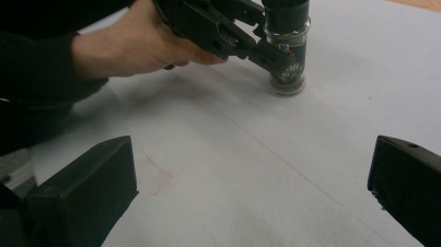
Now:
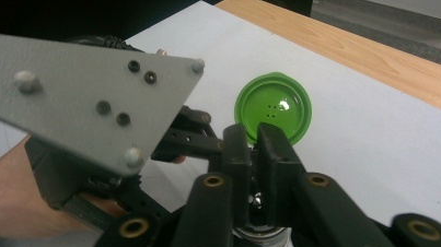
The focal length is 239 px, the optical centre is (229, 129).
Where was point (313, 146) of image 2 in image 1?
[318, 38]
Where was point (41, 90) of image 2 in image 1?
out of view
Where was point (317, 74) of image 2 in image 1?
out of view
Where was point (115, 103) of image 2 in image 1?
out of view
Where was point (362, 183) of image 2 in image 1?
[356, 52]
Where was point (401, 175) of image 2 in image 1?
[383, 45]
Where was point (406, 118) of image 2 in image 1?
[388, 15]
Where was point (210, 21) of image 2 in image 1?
out of view
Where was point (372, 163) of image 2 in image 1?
[362, 42]
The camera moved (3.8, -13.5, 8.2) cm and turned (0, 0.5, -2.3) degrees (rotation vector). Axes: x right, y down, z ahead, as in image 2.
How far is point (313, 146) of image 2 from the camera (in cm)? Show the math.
Same point in image 1: (318, 38)
Lens distortion: small
With the camera's turn undone = (318, 38) rotated by (0, -0.5, 2.3) degrees = (319, 42)
Parallax in y = 42 - 146 = -104 px
Pixels from centre = 42 - 129 = -87 px
Depth = (focal length · move down - pixels from centre · move ahead) / parallax = (239 · (-13.5) - (-87) · 8.2) / (-104) = (-3226.5 - (-713.4)) / (-104) = -2513.1 / (-104) = 24.2 cm
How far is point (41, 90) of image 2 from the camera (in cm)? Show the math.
Same point in image 1: out of view, so can't triangulate
Depth ≈ 5.6 cm
